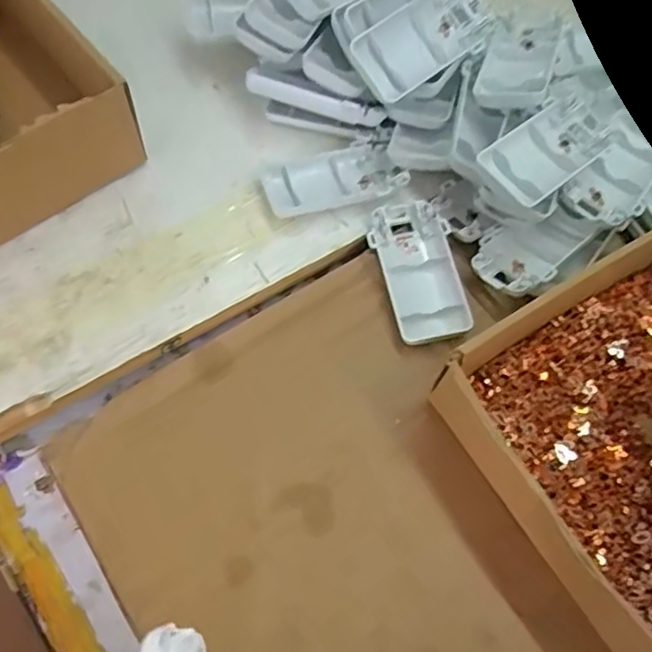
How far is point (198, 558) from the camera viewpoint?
1.134 feet

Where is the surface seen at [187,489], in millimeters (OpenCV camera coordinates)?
(-79, 93, 362)

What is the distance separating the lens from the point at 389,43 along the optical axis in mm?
400

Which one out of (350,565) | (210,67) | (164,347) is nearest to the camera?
(350,565)

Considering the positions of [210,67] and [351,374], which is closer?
[351,374]

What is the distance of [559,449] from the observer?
347 mm

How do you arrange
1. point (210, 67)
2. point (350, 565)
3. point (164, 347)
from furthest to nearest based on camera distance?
point (210, 67)
point (164, 347)
point (350, 565)

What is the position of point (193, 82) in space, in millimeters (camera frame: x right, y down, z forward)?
(-96, -177, 462)

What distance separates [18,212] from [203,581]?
23.9 cm

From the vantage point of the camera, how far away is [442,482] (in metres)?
0.361

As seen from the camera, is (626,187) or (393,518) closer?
(393,518)

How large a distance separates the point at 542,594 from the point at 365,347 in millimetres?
168

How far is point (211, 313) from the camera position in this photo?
388 mm

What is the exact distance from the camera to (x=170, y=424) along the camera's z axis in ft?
1.231

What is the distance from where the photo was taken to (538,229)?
0.416 metres

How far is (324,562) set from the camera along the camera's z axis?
0.345 metres

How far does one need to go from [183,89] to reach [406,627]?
1.260ft

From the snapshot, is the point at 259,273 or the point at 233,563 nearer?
the point at 233,563

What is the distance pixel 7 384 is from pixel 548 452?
0.994 feet

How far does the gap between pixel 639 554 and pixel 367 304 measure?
0.670 ft

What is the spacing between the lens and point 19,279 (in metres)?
0.383

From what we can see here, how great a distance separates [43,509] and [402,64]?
0.342 m

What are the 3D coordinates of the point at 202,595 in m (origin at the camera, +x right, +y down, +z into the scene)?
(-0.065, 0.143, 0.338)
